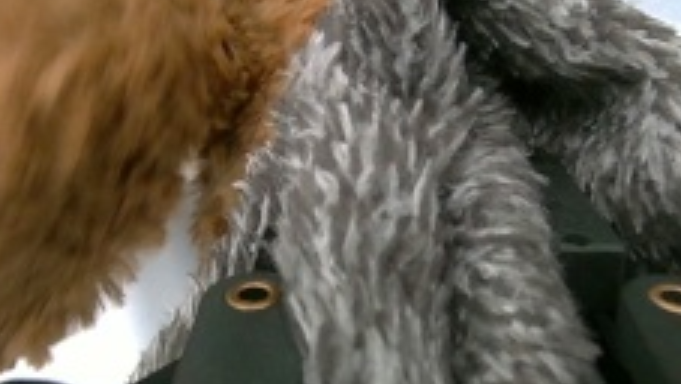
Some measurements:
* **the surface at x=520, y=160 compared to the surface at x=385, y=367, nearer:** the surface at x=385, y=367
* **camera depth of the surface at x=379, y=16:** 3 inches
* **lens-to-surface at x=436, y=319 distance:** 3 inches
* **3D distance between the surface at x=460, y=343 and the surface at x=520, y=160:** 1 inch
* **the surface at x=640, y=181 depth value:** 4 inches
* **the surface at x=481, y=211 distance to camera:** 3 inches
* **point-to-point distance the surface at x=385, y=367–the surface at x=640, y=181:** 2 inches
